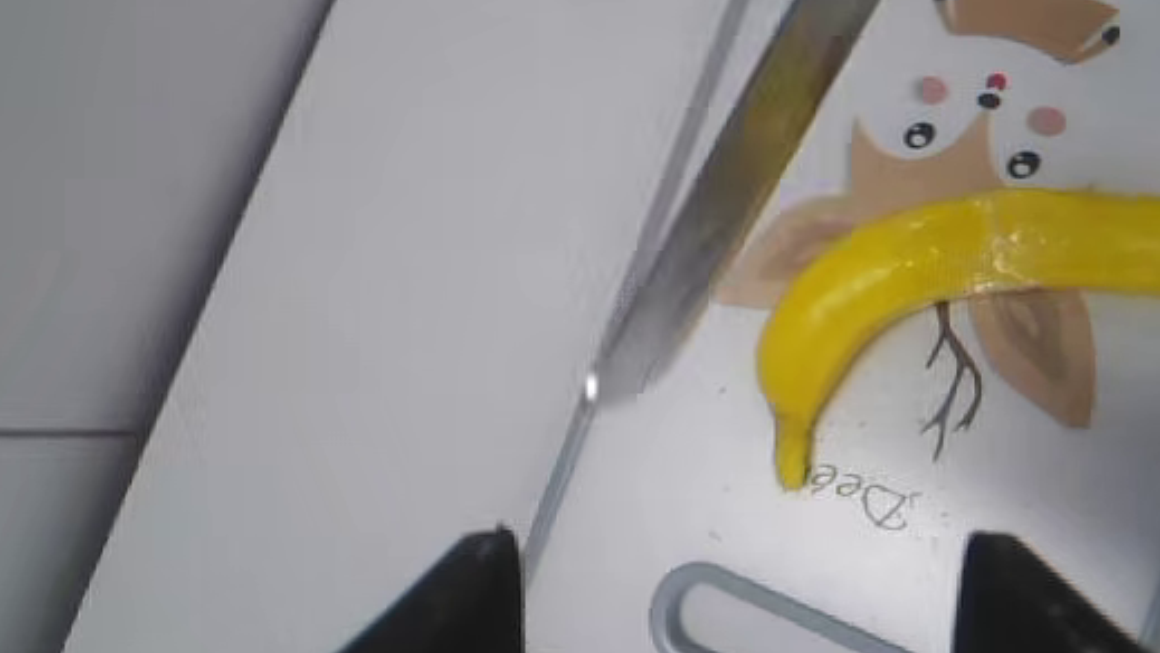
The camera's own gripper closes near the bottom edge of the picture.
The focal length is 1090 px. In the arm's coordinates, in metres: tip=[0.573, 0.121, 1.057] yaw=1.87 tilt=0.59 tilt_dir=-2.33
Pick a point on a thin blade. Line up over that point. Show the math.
Thin blade: at (834, 1)
Where the gripper would land: (974, 532)
Error right in the picture ≈ -0.047 m
Error up in the picture ≈ 0.199 m
Picture right, in the arm's axes = (cos(yaw), sin(yaw)) = (cos(1.87), sin(1.87)) = (-0.295, 0.956)
Picture up, in the arm's axes = (-sin(yaw), cos(yaw)) = (-0.956, -0.295)
Move = error right * picture right + error up * picture up = -0.047 * (-0.295, 0.956) + 0.199 * (-0.956, -0.295) = (-0.176, -0.104) m
Target = tip + move = (0.573, 0.121) + (-0.176, -0.104) = (0.397, 0.017) m
Distance to move = sqrt((-0.176)^2 + (-0.104)^2) = 0.204 m
Lined up to begin with (within 0.02 m)? 0.204 >= 0.02, so no
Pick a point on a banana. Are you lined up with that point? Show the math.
Banana: at (1004, 240)
Where the gripper would land: (974, 532)
Error right in the picture ≈ 0.015 m
Error up in the picture ≈ 0.095 m
Picture right, in the arm's axes = (cos(yaw), sin(yaw)) = (cos(1.87), sin(1.87)) = (-0.295, 0.956)
Picture up, in the arm's axes = (-sin(yaw), cos(yaw)) = (-0.956, -0.295)
Move = error right * picture right + error up * picture up = 0.015 * (-0.295, 0.956) + 0.095 * (-0.956, -0.295) = (-0.095, -0.014) m
Target = tip + move = (0.573, 0.121) + (-0.095, -0.014) = (0.478, 0.107) m
Distance to move = sqrt((-0.095)^2 + (-0.014)^2) = 0.096 m
Lined up (within 0.02 m)? 0.096 >= 0.02, so no
